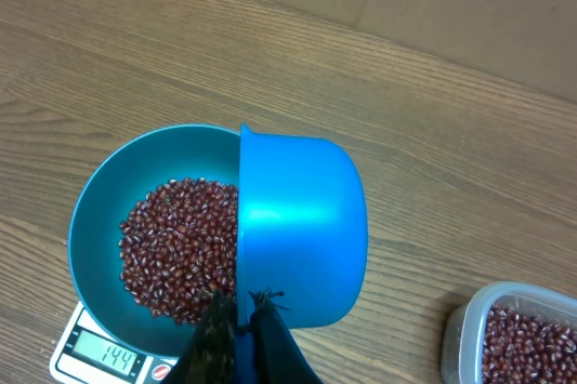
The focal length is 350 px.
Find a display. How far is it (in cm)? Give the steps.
Position in the image: (94, 346)
Opposite edges: (76, 340), (132, 364)
Apparent size = √((132 - 76)² + (364 - 340)²) = 61 px
Real size ≈ 5.2 cm
Distance from the camera = focal length · real size / apparent size = 350 · 5.2 / 61 = 29.8 cm
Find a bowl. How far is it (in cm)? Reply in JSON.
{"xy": [187, 150], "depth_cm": 29.6}
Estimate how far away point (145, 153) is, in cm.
28.0
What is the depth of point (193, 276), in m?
0.279
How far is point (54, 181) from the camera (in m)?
0.358
